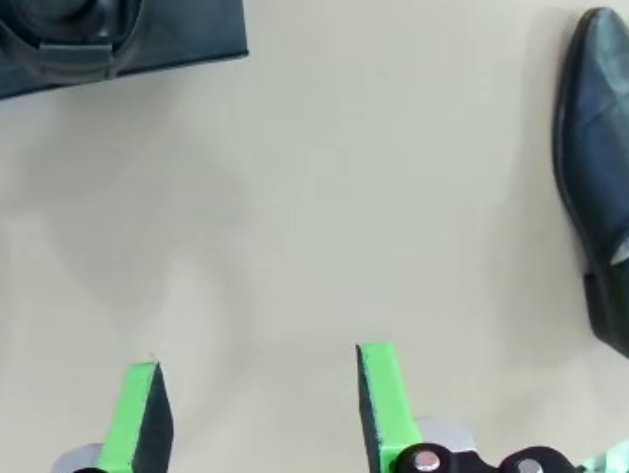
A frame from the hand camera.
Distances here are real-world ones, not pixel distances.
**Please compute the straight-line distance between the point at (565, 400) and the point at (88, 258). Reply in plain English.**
Between the point at (565, 400) and the point at (88, 258), the distance is 40.0 cm.

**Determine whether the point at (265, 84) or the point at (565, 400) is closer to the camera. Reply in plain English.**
Measured from the camera, the closer of the point at (265, 84) and the point at (565, 400) is the point at (265, 84).

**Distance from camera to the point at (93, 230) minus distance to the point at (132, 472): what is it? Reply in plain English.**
In this image, the point at (93, 230) is behind the point at (132, 472) by roughly 24.6 cm.

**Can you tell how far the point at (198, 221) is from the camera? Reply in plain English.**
From where the picture was taken, the point at (198, 221) is about 37.4 cm away.

